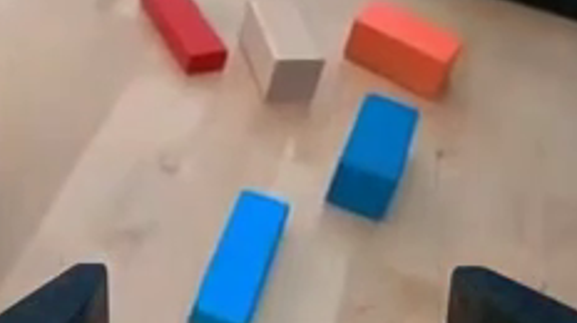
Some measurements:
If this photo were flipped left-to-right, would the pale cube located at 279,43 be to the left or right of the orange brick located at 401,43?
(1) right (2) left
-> (1) right
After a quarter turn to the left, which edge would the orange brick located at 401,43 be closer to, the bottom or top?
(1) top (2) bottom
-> (1) top
